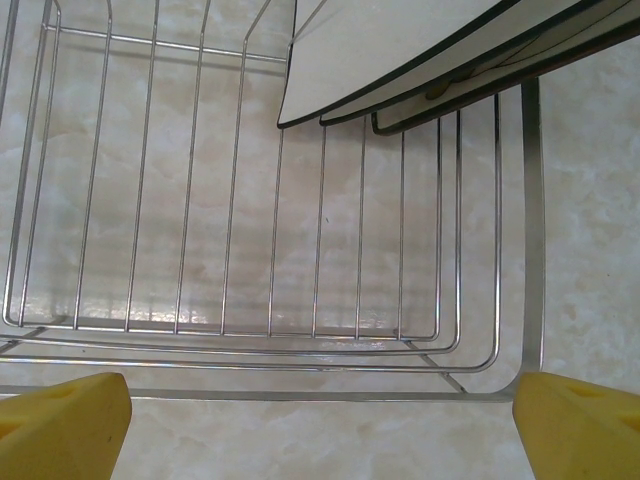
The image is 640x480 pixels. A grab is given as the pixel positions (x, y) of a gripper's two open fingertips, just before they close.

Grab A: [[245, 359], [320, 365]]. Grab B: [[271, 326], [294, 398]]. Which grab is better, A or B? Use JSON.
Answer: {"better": "B", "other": "too_narrow"}

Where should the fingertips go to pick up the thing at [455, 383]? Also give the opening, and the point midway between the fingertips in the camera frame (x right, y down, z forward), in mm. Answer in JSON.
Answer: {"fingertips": [[299, 341], [299, 383]], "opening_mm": 29, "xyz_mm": [-14, 82, 273]}

